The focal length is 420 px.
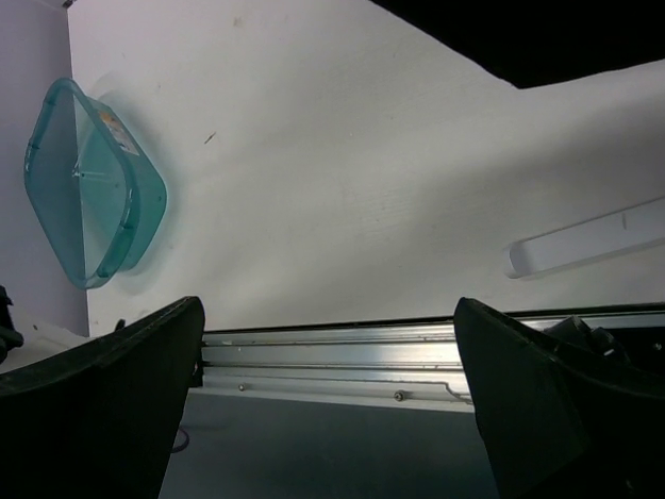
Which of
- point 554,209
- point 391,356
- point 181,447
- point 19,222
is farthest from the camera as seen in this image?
point 19,222

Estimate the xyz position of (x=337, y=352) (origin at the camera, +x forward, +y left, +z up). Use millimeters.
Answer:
(502, -6, -123)

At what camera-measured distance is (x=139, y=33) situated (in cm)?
73.6

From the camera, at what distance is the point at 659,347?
32.5cm

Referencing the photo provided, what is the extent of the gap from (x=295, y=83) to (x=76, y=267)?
49.8 centimetres

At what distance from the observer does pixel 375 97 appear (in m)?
0.475

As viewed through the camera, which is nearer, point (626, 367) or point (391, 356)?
point (626, 367)

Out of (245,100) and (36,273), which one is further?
(36,273)

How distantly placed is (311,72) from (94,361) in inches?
19.80

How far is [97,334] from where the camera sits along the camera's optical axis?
813 millimetres

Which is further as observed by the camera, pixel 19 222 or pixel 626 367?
pixel 19 222

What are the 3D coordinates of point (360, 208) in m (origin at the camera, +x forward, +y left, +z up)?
(0.485, -0.032, 0.048)

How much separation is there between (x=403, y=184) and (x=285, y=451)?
0.374 m

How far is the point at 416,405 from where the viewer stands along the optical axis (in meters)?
0.449

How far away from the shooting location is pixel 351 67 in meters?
0.492

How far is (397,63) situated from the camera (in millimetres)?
460

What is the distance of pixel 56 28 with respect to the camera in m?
0.923

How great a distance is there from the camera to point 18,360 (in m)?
0.409

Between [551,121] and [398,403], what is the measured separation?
322mm

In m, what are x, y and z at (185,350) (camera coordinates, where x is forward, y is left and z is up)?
(0.136, 0.048, -0.033)

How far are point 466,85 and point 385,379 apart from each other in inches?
12.66

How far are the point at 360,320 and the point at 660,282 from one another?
0.925 ft

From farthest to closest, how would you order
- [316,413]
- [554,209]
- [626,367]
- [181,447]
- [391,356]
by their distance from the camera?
[181,447]
[316,413]
[391,356]
[554,209]
[626,367]
